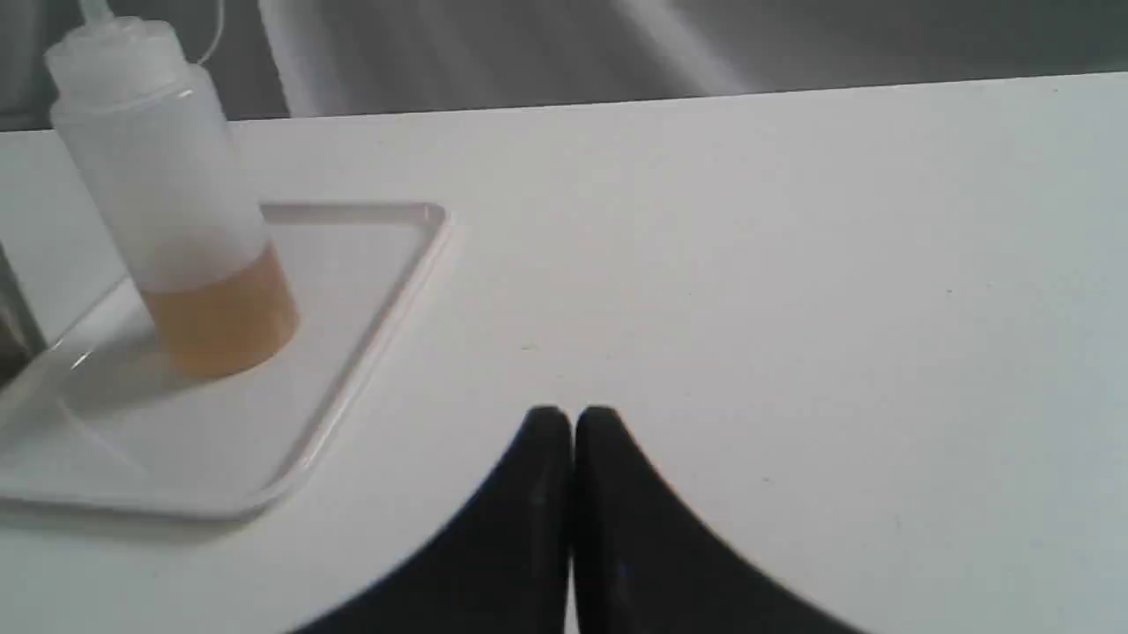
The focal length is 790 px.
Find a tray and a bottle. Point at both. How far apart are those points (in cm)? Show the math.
Tray: at (130, 438), depth: about 38.2 cm
Bottle: at (138, 121), depth: about 34.8 cm
Difference across the image: about 14.7 cm
Depth difference = 38.2 - 34.8 = 3.4 cm
Distance = sqrt(difference across the image^2 + depth difference^2) = sqrt(14.7^2 + 3.4^2) = 15.1 cm
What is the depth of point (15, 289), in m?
0.424
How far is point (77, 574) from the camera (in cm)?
31.8
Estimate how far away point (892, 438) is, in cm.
34.5
